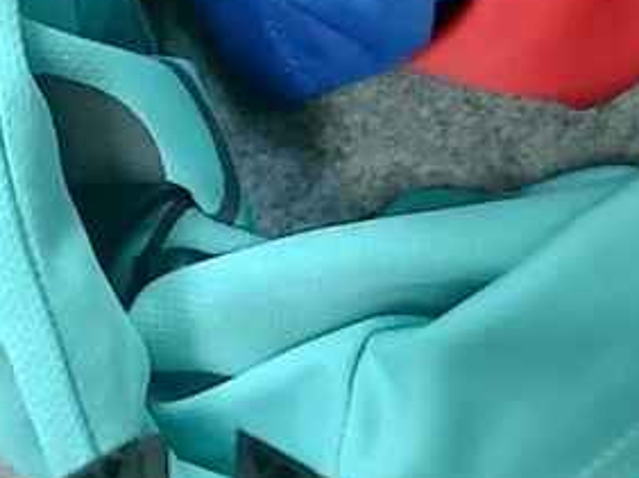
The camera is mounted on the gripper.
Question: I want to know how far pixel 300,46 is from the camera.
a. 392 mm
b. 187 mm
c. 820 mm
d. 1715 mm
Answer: b.

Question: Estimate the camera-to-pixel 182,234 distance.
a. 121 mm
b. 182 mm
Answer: b.

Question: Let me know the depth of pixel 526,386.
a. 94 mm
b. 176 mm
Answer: b.

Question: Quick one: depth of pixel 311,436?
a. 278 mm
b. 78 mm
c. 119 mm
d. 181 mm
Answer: d.

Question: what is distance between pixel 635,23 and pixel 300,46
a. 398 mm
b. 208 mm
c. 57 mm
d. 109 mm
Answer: c.

